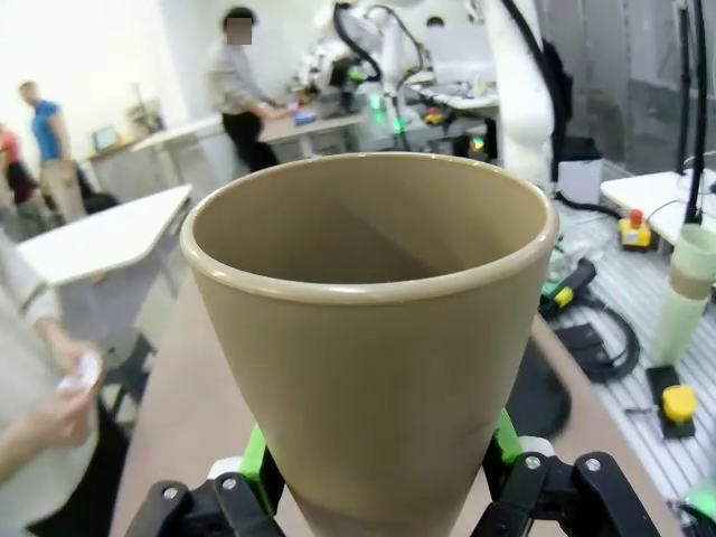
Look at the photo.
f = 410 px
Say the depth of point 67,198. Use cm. 250.6
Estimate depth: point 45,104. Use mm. 2229
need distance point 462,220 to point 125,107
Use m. 4.480
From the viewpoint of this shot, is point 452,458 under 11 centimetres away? Yes
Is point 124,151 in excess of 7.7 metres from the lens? No
